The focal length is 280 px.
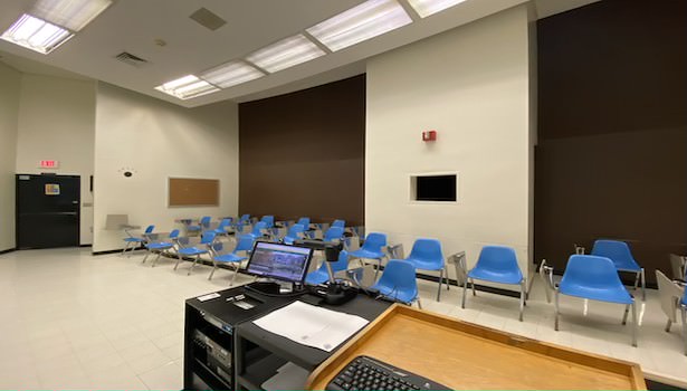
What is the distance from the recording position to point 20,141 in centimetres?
708

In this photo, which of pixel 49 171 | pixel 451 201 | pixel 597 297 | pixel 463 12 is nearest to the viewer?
pixel 597 297

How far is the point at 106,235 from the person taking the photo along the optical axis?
7.02 meters

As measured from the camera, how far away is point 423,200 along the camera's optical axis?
4.97 metres

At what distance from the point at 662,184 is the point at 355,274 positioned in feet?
16.0

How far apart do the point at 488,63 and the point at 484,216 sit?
2.32m

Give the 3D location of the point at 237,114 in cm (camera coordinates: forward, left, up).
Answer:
(998, 375, 286)

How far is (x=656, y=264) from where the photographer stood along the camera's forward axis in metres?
4.27

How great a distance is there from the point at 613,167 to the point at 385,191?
3.65m

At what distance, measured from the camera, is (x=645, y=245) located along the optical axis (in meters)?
4.35

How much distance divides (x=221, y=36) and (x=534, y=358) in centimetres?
530

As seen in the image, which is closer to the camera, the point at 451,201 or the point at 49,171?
the point at 451,201

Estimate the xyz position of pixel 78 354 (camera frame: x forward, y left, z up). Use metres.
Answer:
(2.57, 2.40, -1.45)

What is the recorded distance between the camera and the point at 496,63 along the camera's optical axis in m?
4.21

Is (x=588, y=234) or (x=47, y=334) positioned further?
(x=588, y=234)

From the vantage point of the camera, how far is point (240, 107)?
998 centimetres

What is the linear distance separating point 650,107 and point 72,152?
12.6 metres

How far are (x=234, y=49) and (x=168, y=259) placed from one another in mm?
4874

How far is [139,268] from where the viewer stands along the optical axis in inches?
224

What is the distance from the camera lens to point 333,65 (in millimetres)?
5352

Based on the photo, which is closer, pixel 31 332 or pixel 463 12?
pixel 31 332

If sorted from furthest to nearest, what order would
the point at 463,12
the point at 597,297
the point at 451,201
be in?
1. the point at 451,201
2. the point at 463,12
3. the point at 597,297

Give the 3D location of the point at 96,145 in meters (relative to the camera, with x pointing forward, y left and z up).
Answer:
(6.89, 6.02, 1.21)
